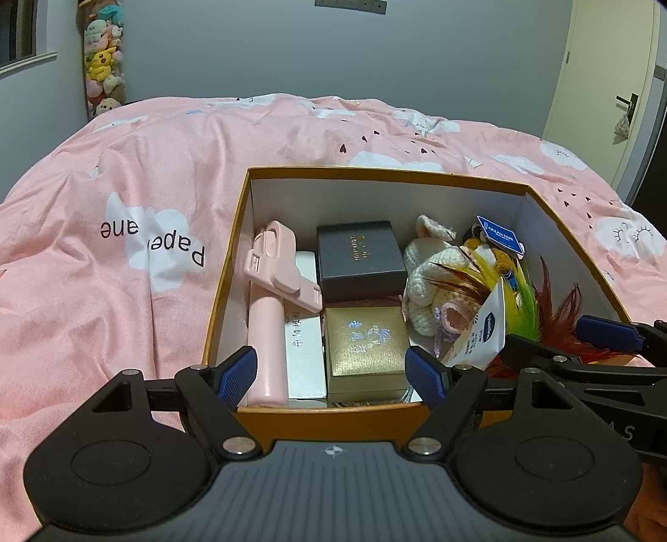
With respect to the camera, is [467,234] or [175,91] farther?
[175,91]

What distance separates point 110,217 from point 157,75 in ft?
6.195

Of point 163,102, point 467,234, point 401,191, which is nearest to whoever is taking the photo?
point 401,191

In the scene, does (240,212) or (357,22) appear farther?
(357,22)

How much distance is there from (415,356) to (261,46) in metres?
2.002

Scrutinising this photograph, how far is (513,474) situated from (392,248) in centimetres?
25.6

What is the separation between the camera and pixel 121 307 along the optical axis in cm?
23.6

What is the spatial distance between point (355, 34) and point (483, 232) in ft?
6.098

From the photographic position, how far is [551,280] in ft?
0.872

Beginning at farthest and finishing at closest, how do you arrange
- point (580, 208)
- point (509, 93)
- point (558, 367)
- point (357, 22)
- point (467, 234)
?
point (509, 93) > point (357, 22) > point (580, 208) > point (467, 234) > point (558, 367)

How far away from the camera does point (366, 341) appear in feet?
0.686

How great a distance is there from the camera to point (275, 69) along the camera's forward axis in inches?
63.52

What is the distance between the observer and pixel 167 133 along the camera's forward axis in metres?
0.376

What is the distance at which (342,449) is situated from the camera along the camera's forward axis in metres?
0.059

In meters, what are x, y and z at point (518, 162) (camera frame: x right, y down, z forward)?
(0.500, -0.297, 0.712)

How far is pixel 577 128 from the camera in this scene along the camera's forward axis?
162.5cm

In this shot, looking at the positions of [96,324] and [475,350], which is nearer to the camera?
[475,350]

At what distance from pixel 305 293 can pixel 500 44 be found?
2384 mm

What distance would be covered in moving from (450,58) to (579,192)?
164.7cm

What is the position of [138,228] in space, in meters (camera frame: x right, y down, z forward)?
(-0.210, -0.047, 0.292)

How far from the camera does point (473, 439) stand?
0.187ft

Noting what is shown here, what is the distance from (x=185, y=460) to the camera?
5.0 cm

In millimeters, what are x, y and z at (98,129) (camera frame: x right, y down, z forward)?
(-613, -374, 591)
